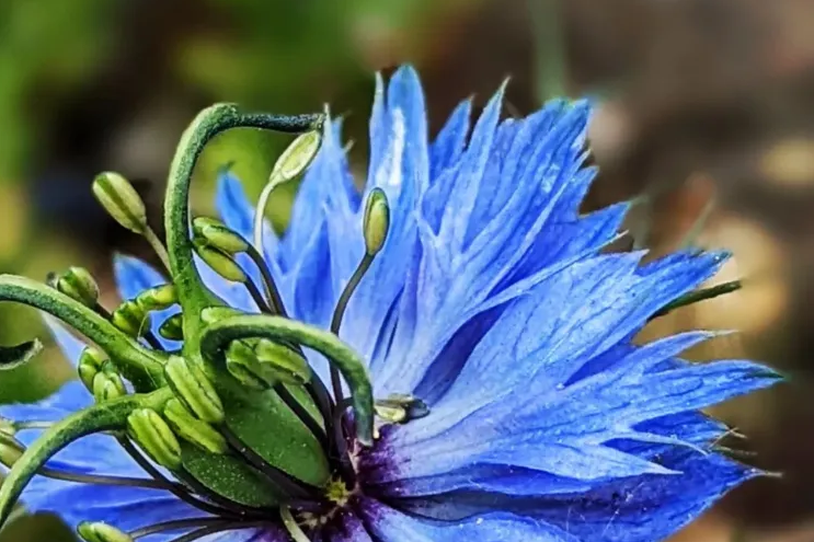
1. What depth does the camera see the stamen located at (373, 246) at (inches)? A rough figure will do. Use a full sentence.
The camera is separated from the stamen located at (373, 246) by 4 in.
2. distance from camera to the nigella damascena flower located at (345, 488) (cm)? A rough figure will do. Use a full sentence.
From the viewpoint of this photo, the nigella damascena flower located at (345, 488) is 10 cm away.
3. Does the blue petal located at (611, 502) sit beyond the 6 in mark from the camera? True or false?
False.
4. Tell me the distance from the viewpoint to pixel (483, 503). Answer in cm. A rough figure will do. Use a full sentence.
Pixel (483, 503) appears at a camera distance of 10 cm.
